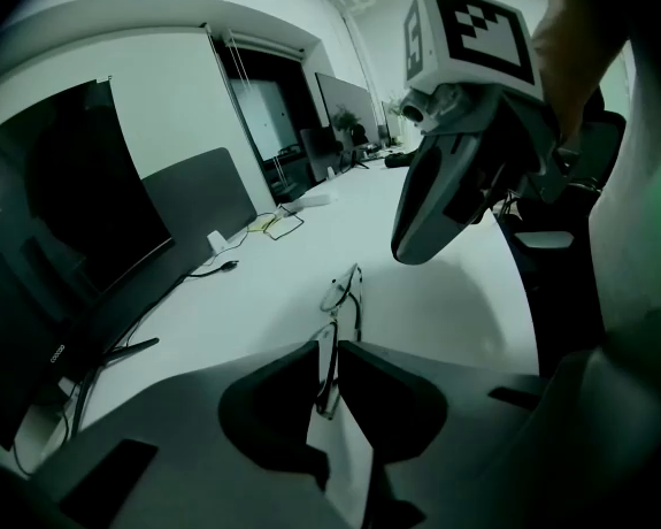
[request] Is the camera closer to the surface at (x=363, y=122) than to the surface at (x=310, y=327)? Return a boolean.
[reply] false
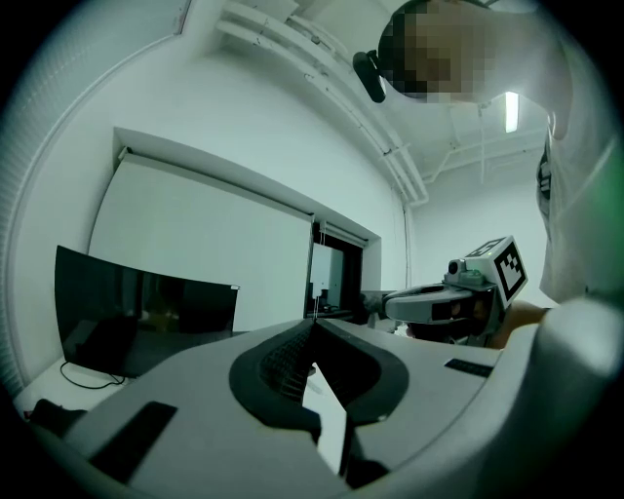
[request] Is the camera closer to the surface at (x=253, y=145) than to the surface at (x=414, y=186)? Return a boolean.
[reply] true
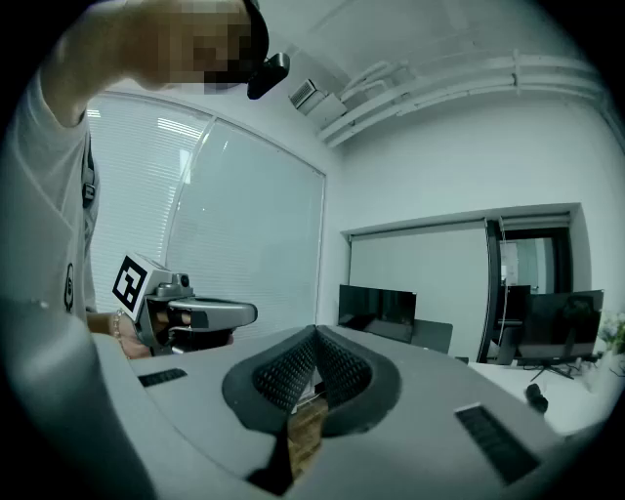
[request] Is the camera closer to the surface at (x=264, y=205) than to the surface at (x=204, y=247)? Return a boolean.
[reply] false
